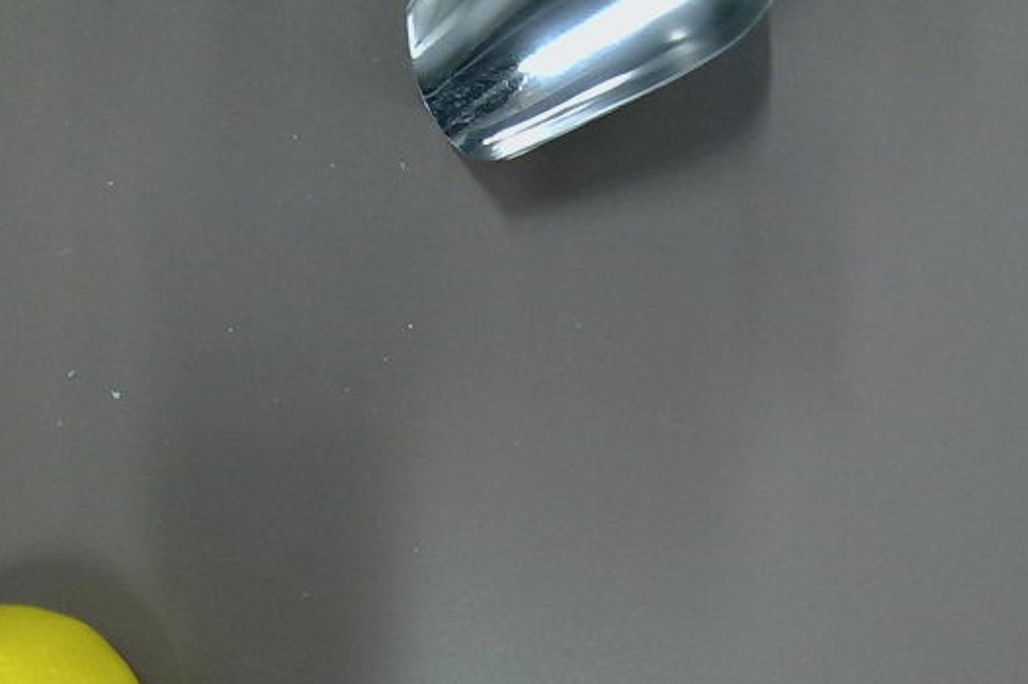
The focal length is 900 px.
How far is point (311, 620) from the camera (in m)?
0.348
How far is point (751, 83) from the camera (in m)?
0.346
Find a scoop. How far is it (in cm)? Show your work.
Pixel: (530, 38)
Opposite edges: (411, 52), (722, 52)
Apparent size = 722 − 411 = 311 px
True size ≈ 11.3 cm
Distance from the camera = focal length × true size / apparent size = 900 × 11.3 / 311 = 32.7 cm
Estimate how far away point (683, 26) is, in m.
0.321
